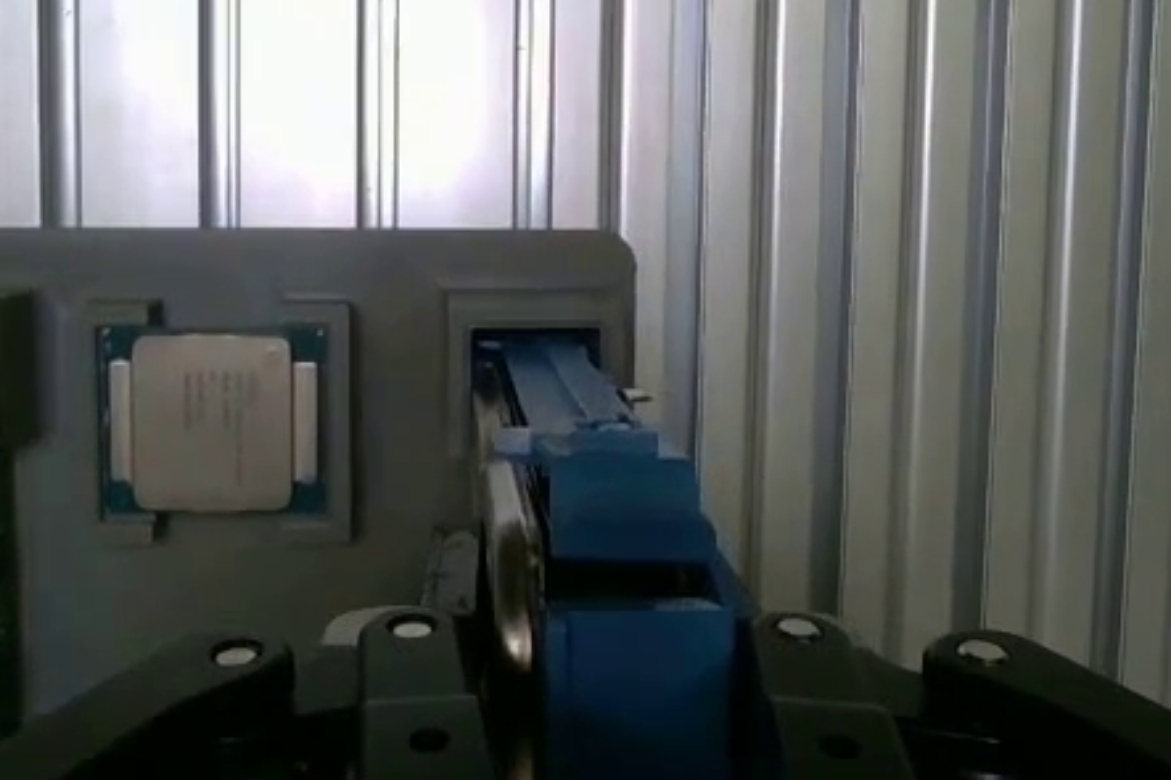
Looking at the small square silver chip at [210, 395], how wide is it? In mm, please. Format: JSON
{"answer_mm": 38}

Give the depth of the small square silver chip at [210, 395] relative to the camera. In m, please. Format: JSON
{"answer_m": 0.246}

